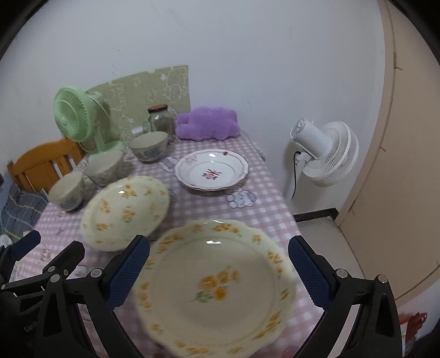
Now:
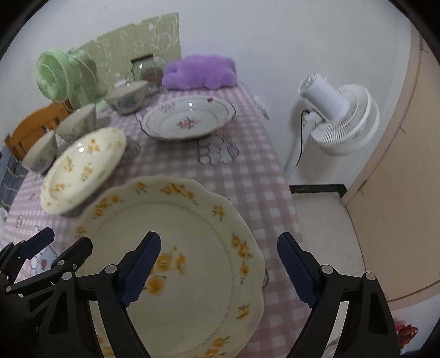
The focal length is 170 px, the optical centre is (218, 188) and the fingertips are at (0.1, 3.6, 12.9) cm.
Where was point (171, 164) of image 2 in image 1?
[207, 208]
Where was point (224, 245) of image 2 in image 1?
[263, 259]
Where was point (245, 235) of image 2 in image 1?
[277, 250]
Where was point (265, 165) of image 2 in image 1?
[276, 205]
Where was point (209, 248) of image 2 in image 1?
[253, 263]
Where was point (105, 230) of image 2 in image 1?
[169, 260]
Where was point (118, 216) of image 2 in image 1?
[179, 249]
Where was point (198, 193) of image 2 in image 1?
[241, 228]
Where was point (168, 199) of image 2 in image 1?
[218, 234]
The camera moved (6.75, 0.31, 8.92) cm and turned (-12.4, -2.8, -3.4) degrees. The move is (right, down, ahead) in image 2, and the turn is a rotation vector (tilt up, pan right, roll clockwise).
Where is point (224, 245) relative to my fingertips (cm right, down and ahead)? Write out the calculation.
In image 1: (263, 259)
Lens distortion: too large to triangulate
Depth ≈ 15.5 cm
Right of the camera ≈ 0.5 cm
Down from the camera ≈ 5.4 cm
From the fingertips = (right, down, depth) - fingertips = (0.5, 5.4, 15.5) - (0.1, 3.6, 12.9) = (0.4, 1.8, 2.6) cm
Would the fingertips close on that exact spot? no
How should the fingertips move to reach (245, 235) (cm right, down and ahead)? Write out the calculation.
In image 1: (277, 250)
Lens distortion: too large to triangulate
Depth ≈ 14.3 cm
Right of the camera ≈ 2.4 cm
Down from the camera ≈ 4.1 cm
From the fingertips = (right, down, depth) - fingertips = (2.4, 4.1, 14.3) - (0.1, 3.6, 12.9) = (2.3, 0.5, 1.4) cm
Would the fingertips close on that exact spot? maybe
